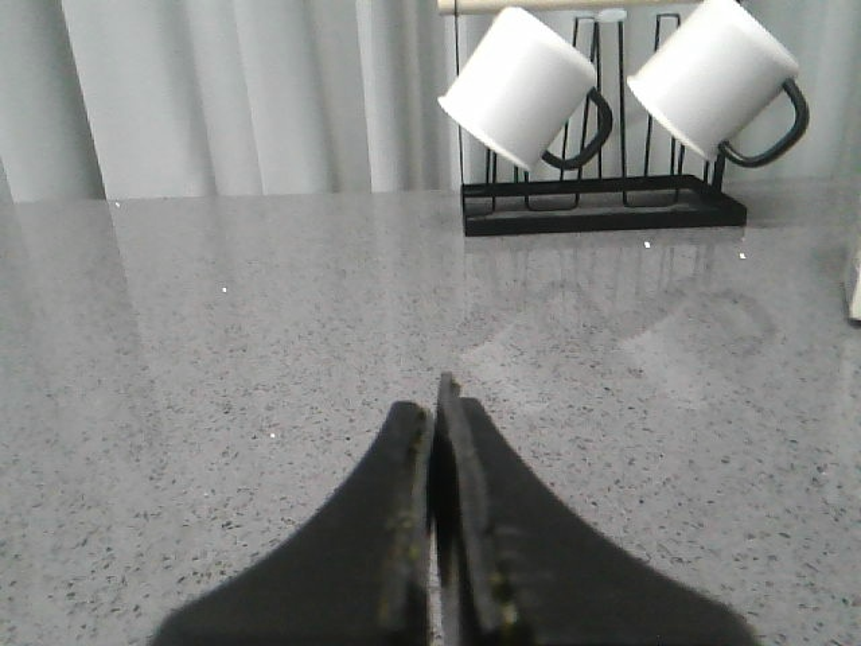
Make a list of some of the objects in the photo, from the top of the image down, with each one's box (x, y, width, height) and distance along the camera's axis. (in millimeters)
- white mug: [627, 0, 182, 167]; 463 mm
- white mug: [439, 7, 173, 164]; 466 mm
- black dish rack: [459, 12, 288, 225]; 626 mm

